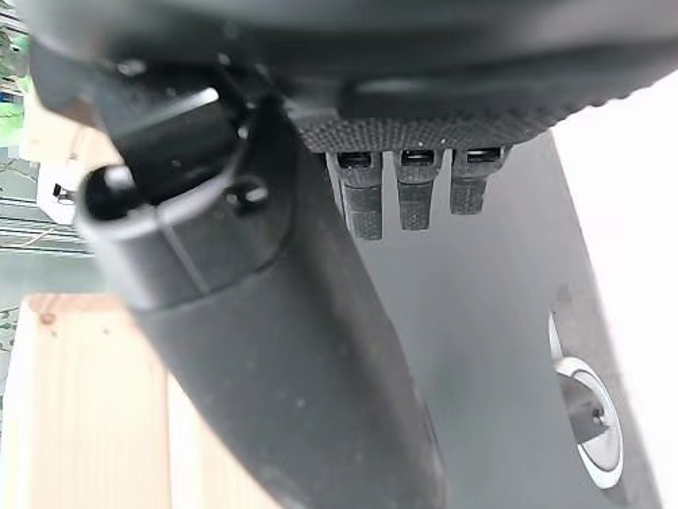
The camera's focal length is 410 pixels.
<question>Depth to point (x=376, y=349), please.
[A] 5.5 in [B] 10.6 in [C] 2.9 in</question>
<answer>[C]</answer>
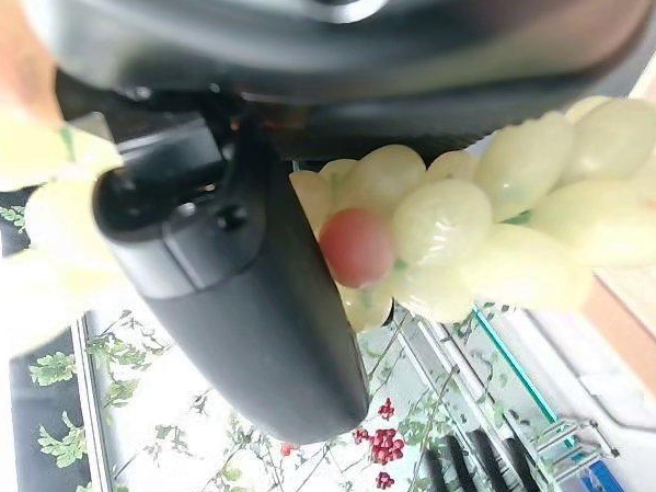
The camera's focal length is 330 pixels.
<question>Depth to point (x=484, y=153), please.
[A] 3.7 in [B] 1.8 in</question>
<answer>[A]</answer>
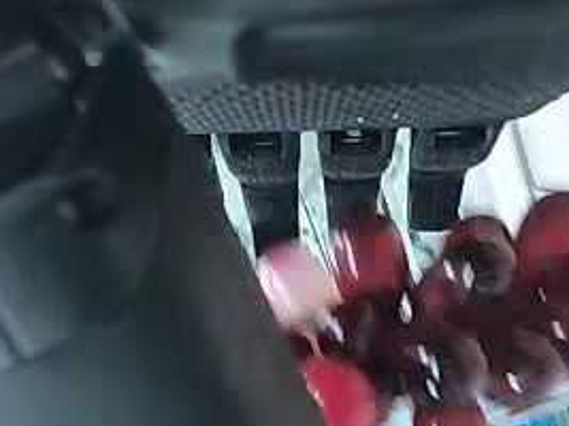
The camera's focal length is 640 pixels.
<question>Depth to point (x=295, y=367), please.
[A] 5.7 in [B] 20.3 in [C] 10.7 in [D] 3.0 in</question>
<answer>[D]</answer>
